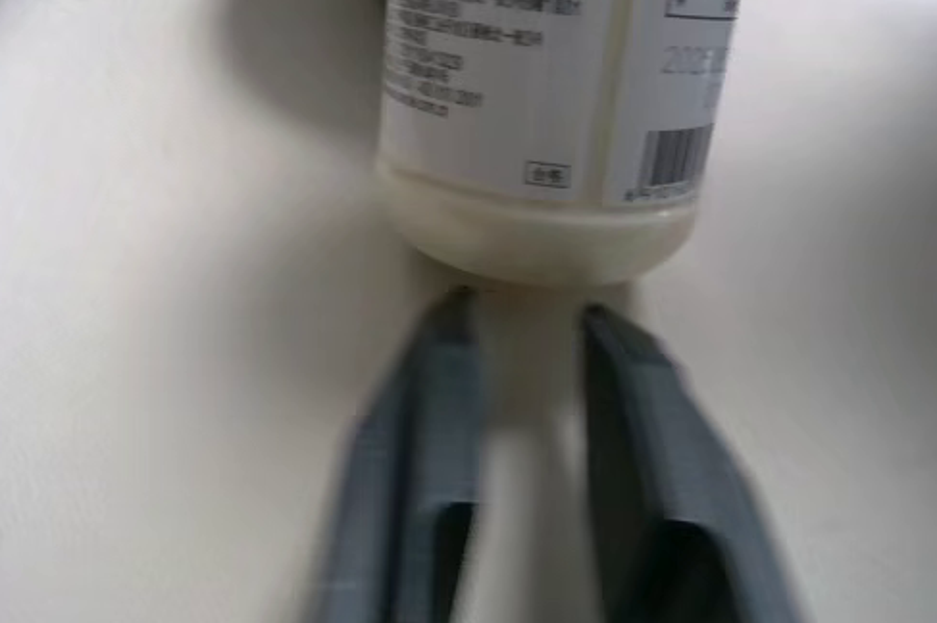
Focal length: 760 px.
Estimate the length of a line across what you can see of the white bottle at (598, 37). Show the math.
Physical size ≈ 5.2 cm
Edges: (386, 24), (726, 46)
Apparent size = sqrt((726 - 386)^2 + (46 - 24)^2) = 341 px
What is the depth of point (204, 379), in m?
0.122
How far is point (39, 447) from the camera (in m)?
0.113
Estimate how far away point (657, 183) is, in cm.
11.3
